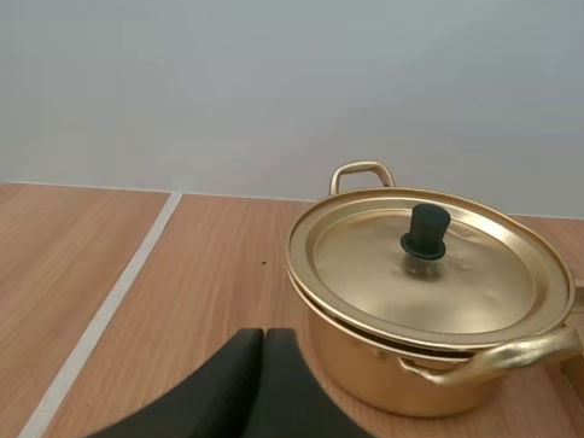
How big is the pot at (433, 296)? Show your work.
True size ≈ 15.8 cm
Edge pixels: (286, 248), (561, 359)
Size in pixels = √((561 - 286)² + (359 - 248)²) = 297 px
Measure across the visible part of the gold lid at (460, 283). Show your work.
True size ≈ 16.8 cm
Edge pixels: (298, 219), (561, 323)
Size in pixels = √((561 - 298)² + (323 - 219)²) = 283 px
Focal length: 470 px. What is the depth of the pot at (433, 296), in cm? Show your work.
Depth = focal length · true size / size in pixels = 470 · 15.8 / 297 = 25.0 cm
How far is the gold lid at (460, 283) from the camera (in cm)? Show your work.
Depth = focal length · true size / size in pixels = 470 · 16.8 / 283 = 27.9 cm
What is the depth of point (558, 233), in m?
0.47
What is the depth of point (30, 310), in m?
0.33
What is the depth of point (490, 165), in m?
0.47
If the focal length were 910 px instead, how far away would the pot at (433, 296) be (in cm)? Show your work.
Depth = focal length · true size / size in pixels = 910 · 15.8 / 297 = 48.4 cm
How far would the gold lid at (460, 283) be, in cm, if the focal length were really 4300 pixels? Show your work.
Depth = focal length · true size / size in pixels = 4300 · 16.8 / 283 = 255.3 cm
